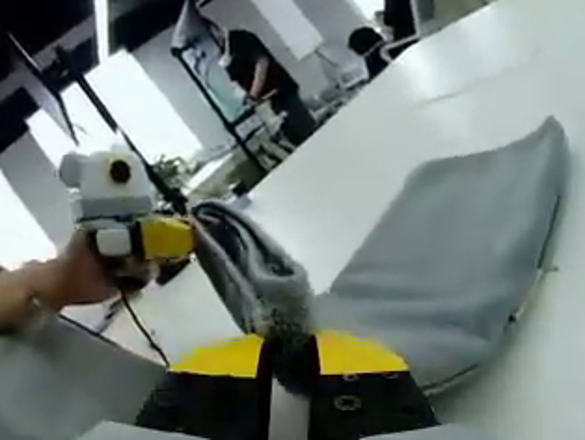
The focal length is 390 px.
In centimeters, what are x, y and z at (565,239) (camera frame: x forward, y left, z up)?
(21.0, -17.5, -2.0)

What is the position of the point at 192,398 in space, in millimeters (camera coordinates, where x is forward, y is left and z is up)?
(75, 20, -38)

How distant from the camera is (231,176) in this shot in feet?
8.188

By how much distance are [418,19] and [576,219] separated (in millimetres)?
2512

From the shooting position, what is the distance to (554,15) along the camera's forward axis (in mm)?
502

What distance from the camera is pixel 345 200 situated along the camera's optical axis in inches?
21.32

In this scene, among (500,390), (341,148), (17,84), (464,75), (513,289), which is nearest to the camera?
(500,390)

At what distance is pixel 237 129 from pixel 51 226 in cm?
292.9

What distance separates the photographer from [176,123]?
4.480 metres

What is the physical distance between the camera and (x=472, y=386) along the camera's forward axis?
0.607 feet

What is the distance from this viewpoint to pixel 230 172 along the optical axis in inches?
97.32

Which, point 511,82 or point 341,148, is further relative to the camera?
point 341,148

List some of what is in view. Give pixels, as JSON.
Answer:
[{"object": "towel", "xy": [461, 235]}]

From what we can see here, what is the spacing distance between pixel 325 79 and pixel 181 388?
3920 millimetres

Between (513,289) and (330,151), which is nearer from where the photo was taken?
(513,289)

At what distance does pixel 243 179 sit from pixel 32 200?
296.5 cm

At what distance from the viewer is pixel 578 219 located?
0.697 ft

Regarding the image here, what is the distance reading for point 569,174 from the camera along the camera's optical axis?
0.248 m
